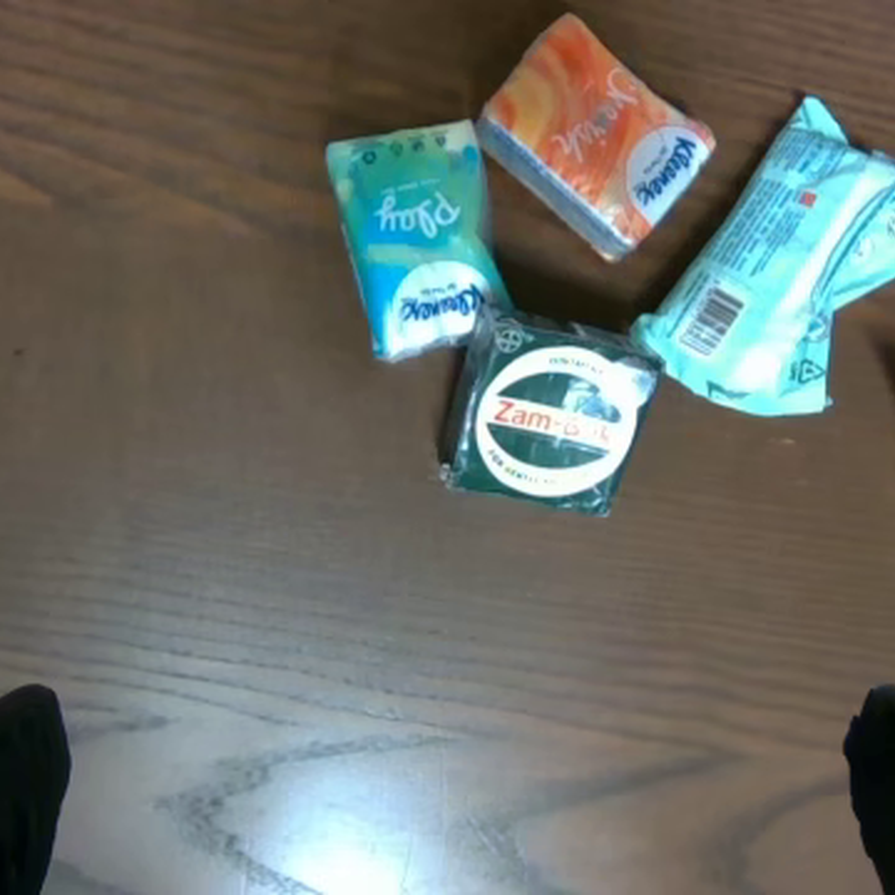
Q: For a two-finger grasp, how wide is the orange pack @ (605, 150) in centimeters? A rough figure will do.
A: 7
Q: Estimate the camera's range to the orange pack @ (605, 150). Use centimeters. A rough figure will do.
A: 28
Q: How far does the orange pack @ (605, 150) sit from the teal packet @ (836, 222) in centimeters? A rough figure will do.
A: 9
Q: How far away does the teal packet @ (836, 222) sit from the point where this was shot in centimeters? A rough figure will do.
A: 29
